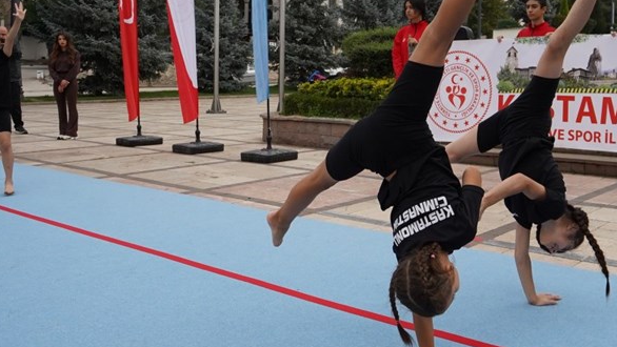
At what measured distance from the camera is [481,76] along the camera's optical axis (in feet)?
28.3

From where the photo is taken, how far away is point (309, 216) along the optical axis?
6.23m

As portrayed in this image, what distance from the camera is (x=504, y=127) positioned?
11.2ft

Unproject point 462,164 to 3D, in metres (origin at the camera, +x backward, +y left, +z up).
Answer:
(-9.09, -2.14, 0.11)

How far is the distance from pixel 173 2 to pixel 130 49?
126cm

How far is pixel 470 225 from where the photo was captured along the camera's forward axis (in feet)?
8.35

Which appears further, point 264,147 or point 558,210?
point 264,147

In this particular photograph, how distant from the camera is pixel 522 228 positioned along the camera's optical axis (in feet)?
11.4

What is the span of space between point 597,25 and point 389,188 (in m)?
46.5

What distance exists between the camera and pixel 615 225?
547 cm

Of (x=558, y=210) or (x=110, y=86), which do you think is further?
(x=110, y=86)

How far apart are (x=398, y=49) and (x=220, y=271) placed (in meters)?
4.92

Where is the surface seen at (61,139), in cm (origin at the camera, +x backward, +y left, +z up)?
(-1349, 441, 69)

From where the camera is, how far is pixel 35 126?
16.2 metres

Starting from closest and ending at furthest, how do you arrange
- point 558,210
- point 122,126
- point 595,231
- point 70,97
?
1. point 558,210
2. point 595,231
3. point 70,97
4. point 122,126

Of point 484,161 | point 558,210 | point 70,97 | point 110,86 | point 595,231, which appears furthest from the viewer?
point 110,86

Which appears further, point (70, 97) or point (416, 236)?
point (70, 97)

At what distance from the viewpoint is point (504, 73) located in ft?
27.4

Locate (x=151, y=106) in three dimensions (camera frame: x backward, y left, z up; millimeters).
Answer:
(-23623, 5058, 2296)

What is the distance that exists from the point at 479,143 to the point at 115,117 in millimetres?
17042

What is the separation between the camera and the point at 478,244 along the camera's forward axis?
5.09 metres

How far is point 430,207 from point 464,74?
21.8ft

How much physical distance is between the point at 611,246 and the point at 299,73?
2825 centimetres
